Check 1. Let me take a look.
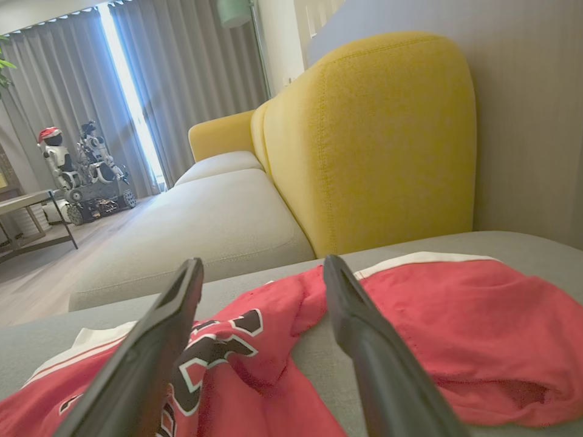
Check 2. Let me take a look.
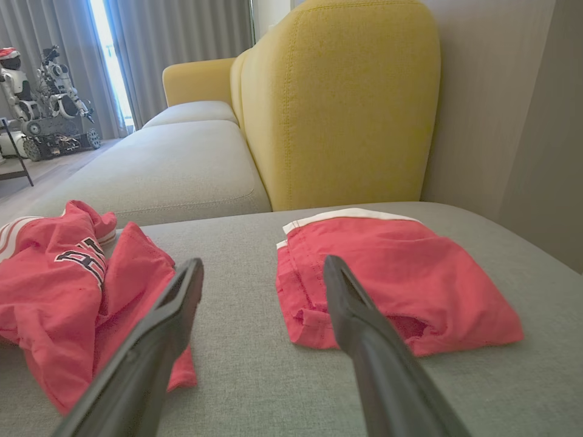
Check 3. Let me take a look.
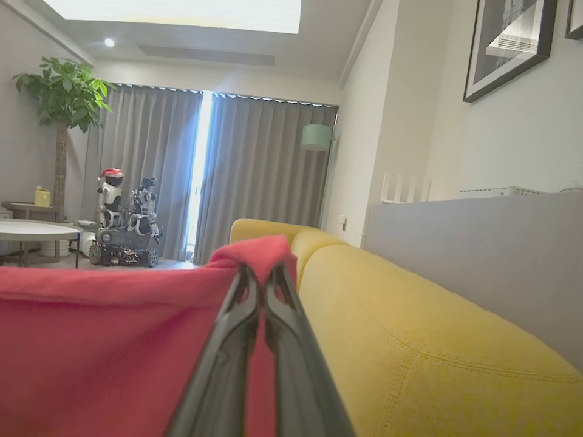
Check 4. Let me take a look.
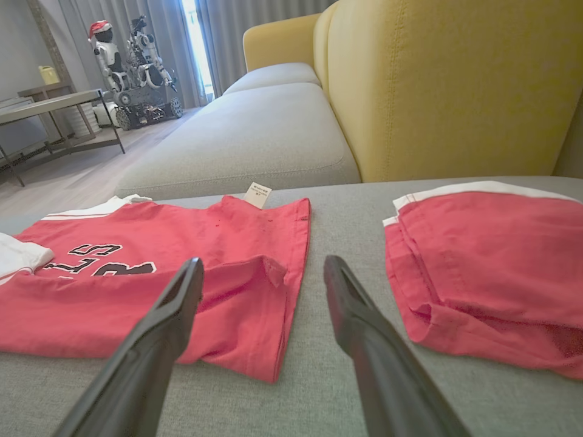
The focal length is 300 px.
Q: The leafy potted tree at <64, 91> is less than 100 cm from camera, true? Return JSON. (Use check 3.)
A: {"result": false}
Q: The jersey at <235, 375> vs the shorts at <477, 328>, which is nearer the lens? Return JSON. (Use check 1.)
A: {"result": "jersey"}
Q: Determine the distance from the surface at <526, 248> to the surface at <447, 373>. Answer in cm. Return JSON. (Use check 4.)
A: {"result_cm": 9.8}
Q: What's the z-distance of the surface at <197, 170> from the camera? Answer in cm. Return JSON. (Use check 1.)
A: {"result_cm": 201.4}
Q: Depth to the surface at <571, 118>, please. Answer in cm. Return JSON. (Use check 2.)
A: {"result_cm": 46.0}
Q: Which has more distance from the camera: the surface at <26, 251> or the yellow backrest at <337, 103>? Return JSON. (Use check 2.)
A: {"result": "yellow backrest at <337, 103>"}
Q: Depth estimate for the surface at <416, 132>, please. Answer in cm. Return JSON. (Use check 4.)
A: {"result_cm": 51.5}
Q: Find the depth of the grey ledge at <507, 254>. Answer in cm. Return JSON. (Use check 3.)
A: {"result_cm": 61.9}
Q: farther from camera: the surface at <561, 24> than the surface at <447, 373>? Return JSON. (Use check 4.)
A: {"result": true}
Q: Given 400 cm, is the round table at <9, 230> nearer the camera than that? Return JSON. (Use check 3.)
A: {"result": true}
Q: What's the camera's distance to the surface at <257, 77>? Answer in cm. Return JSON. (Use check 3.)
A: {"result_cm": 360.3}
